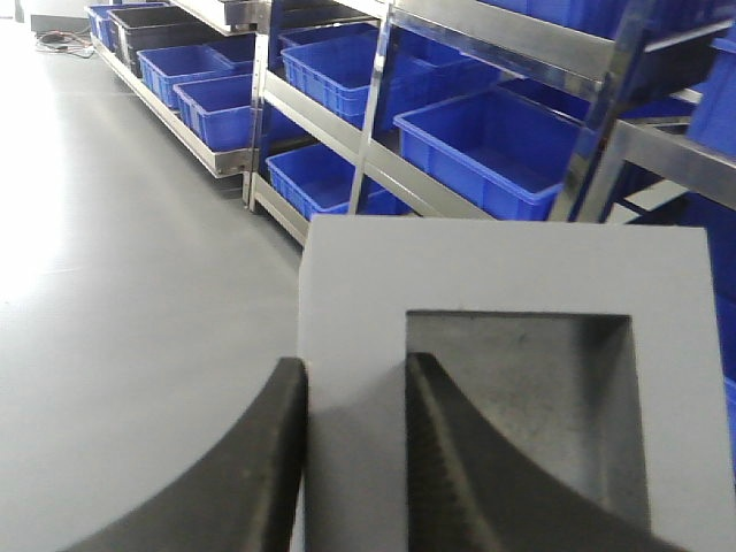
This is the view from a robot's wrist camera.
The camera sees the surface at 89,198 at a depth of 216.1 cm.
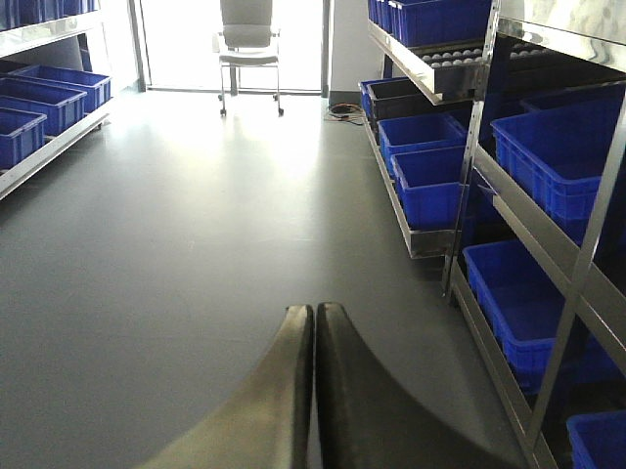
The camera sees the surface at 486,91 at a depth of 135.7 cm.
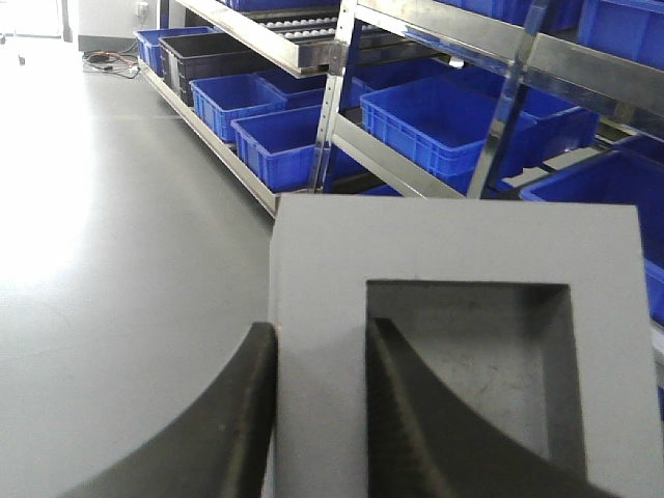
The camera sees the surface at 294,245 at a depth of 12.0 cm.
